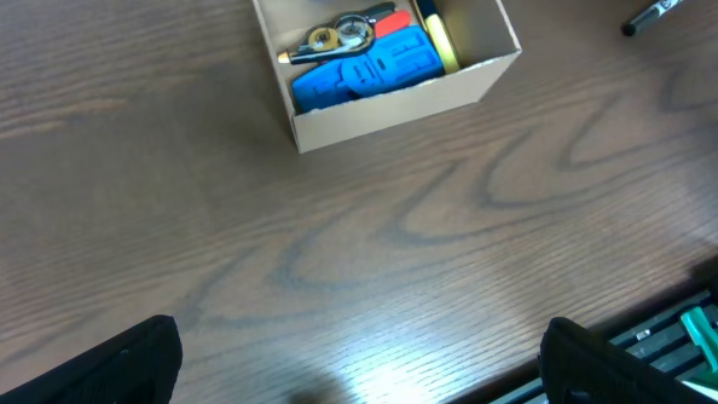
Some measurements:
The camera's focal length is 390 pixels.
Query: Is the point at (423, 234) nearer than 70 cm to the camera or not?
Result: Yes.
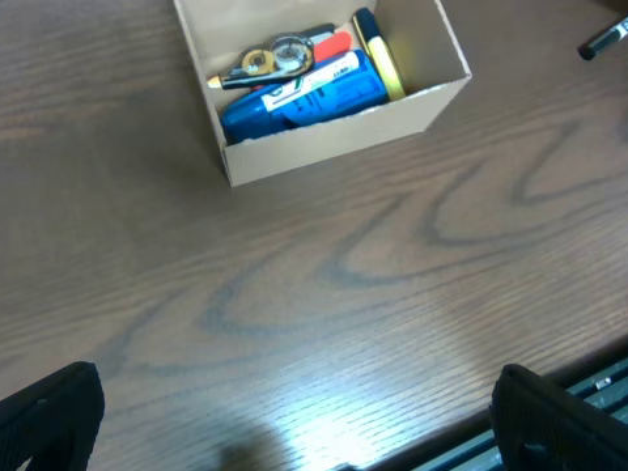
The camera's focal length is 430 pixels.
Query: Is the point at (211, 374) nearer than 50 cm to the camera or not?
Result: Yes.
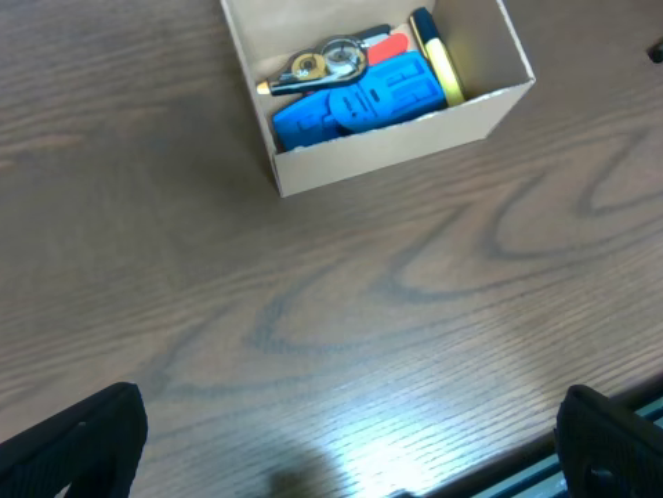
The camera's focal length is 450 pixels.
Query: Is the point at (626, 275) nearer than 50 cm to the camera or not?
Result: Yes.
